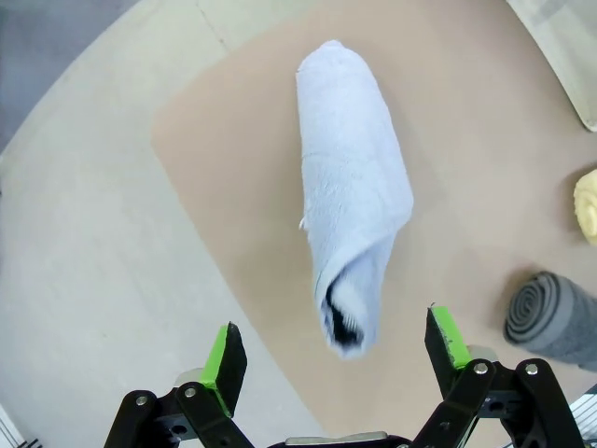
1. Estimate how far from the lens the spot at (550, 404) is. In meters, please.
It's about 0.064 m away.
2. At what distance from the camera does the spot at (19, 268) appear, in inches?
That's 60.6 in.
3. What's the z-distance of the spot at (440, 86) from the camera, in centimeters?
Its depth is about 29.3 cm.
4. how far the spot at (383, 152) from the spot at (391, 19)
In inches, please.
Estimated: 7.0 in.
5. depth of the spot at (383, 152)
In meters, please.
0.225 m from the camera.
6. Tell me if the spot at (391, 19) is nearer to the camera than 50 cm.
yes
